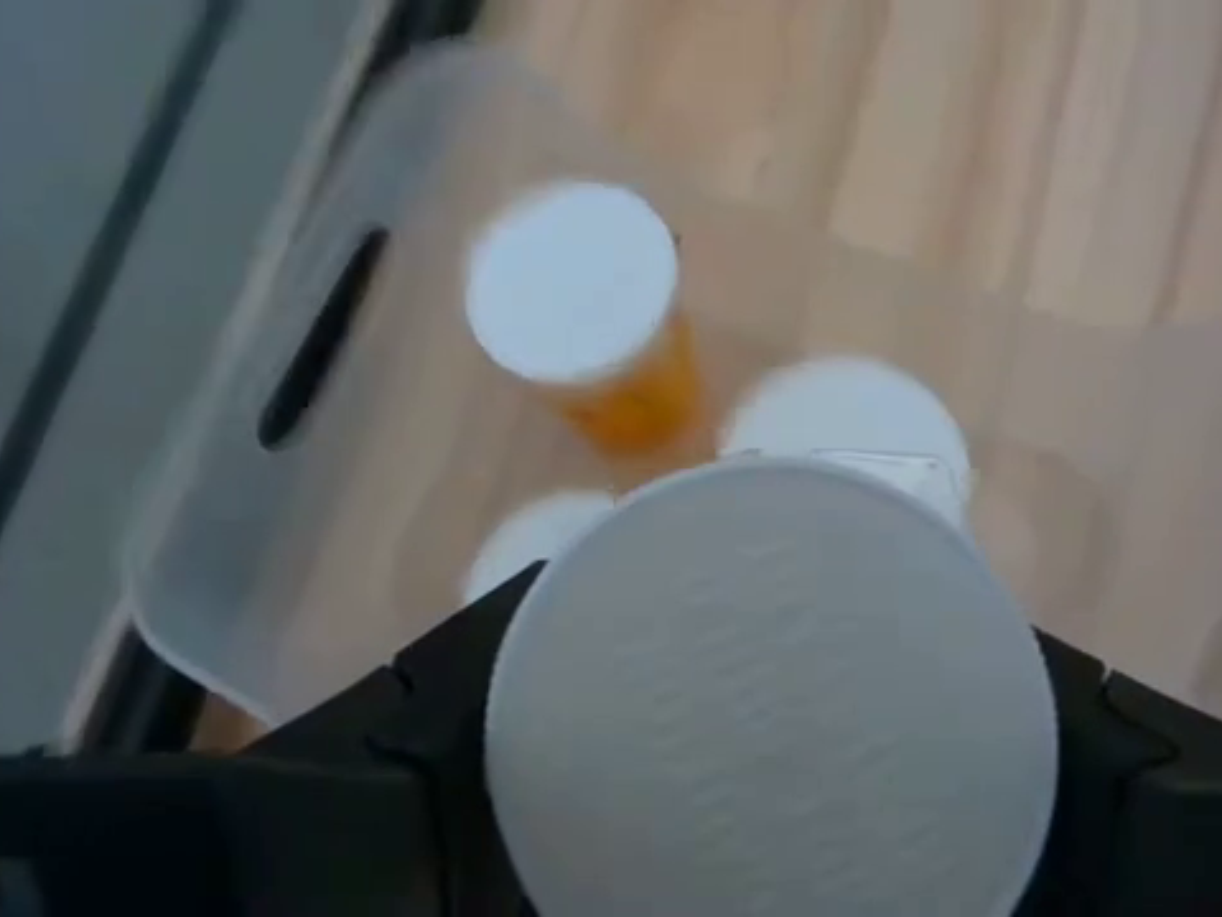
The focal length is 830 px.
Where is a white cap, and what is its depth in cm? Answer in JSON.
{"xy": [571, 263], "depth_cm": 17.5}
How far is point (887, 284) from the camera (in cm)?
23.4
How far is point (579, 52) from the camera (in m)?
0.265
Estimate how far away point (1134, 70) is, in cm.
23.4
